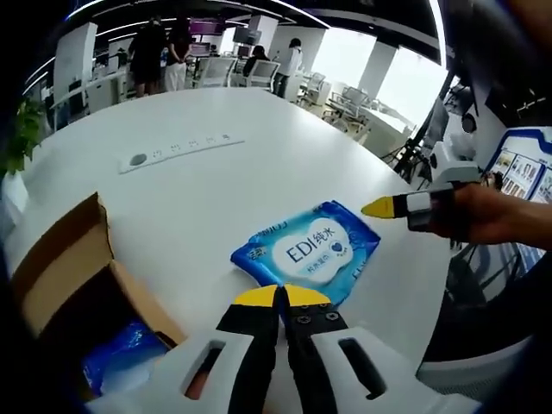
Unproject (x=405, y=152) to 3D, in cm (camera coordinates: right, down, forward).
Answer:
(54.3, -23.5, 64.7)

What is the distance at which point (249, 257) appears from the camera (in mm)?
180

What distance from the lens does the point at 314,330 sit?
6.0cm

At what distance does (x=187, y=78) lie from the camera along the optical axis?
6.252ft

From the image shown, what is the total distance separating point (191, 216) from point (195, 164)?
125 mm

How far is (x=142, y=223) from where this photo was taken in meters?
0.20

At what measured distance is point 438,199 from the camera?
163mm

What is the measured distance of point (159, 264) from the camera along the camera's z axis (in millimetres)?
176

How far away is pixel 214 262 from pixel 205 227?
0.05 metres

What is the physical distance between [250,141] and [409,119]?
15.236 ft

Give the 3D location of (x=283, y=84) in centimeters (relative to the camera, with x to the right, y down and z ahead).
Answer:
(1.5, -240.6, 307.6)

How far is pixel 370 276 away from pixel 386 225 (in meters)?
0.14

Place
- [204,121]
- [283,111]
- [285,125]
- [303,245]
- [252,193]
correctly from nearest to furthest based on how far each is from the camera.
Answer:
[303,245], [252,193], [204,121], [285,125], [283,111]

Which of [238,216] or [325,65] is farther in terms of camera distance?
[325,65]

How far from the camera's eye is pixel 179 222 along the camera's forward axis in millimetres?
225

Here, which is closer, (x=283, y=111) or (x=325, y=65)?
(x=283, y=111)

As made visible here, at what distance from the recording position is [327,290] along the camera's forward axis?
0.18m

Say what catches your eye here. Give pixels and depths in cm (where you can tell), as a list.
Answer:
- white table [216, 181]: 29.6 cm
- wipes pack [306, 253]: 20.2 cm
- box [65, 276]
